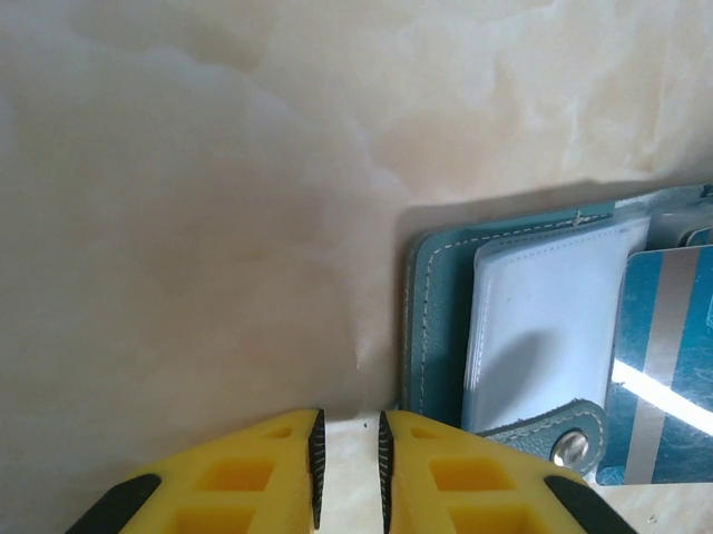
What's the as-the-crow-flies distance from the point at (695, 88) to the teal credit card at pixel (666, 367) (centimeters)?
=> 7.7 centimeters
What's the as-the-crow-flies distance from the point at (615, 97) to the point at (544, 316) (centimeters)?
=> 5.4 centimeters
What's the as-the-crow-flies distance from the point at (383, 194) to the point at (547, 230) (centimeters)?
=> 4.1 centimeters
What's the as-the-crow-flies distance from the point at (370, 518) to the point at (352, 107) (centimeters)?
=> 10.0 centimeters
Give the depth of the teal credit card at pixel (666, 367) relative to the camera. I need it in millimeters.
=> 124 millimeters
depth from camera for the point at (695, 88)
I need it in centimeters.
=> 11.4 centimeters
